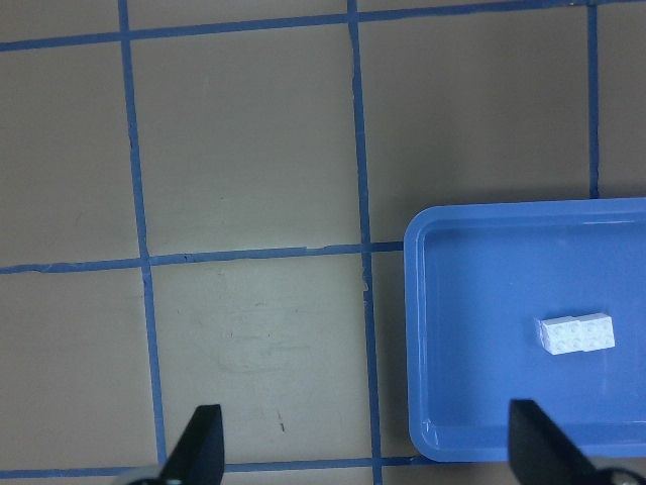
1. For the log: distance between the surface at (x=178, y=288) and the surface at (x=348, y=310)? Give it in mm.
188 mm
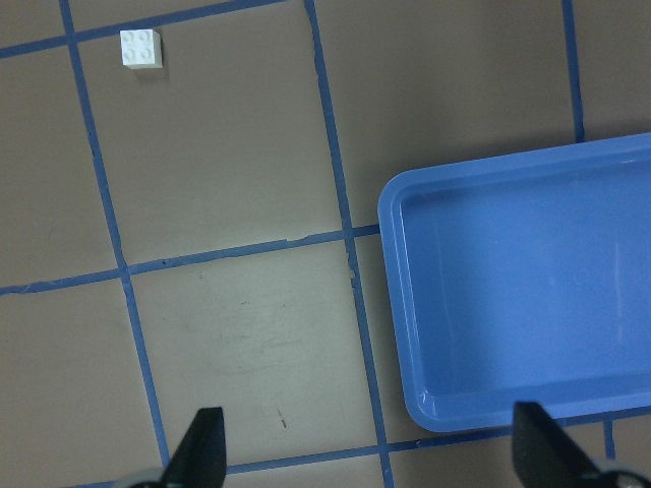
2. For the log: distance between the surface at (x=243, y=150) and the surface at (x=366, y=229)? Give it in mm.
149 mm
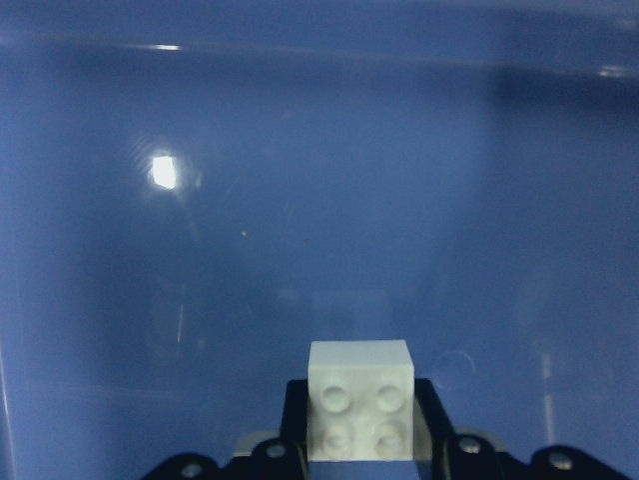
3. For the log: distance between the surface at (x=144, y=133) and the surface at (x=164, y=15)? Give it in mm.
38 mm
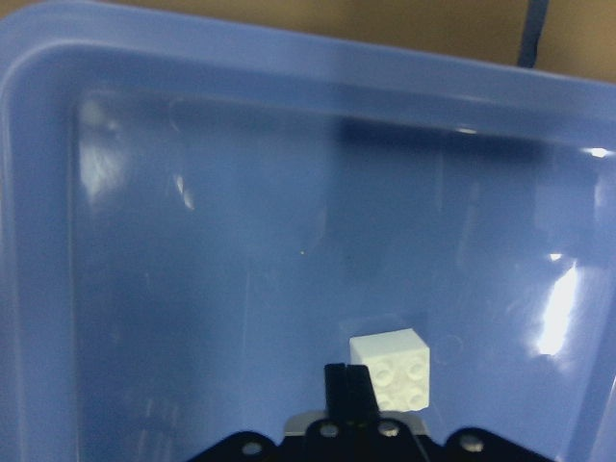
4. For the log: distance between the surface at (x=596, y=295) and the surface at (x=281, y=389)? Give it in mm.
177 mm
